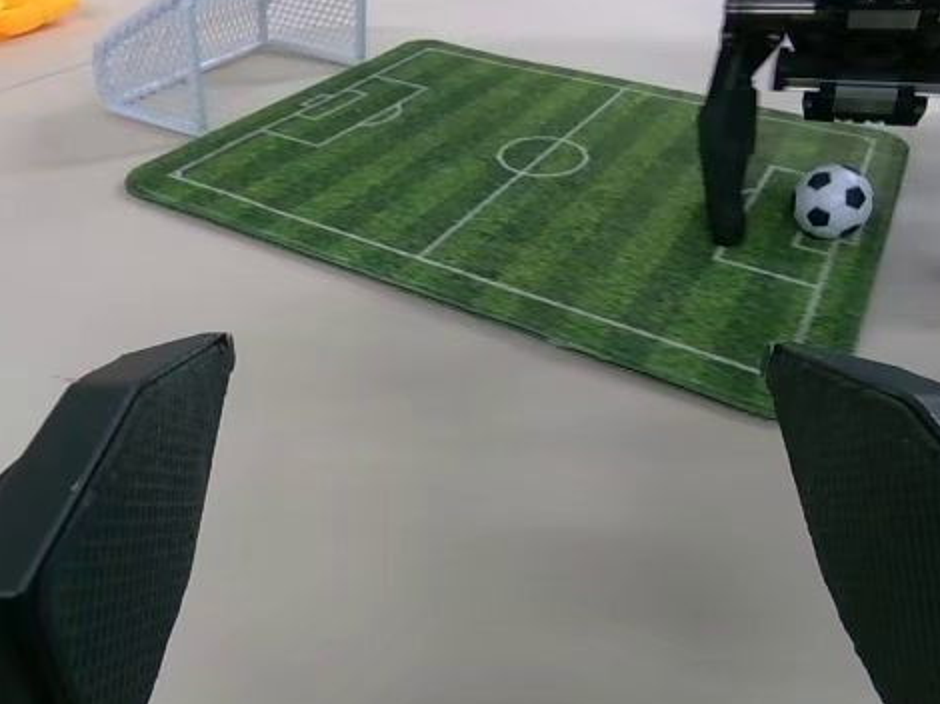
### I'd like the distance from the camera to the ball. I need it in cm.
23.7

### how wide would u say the ball is
I need it in cm.
2.2

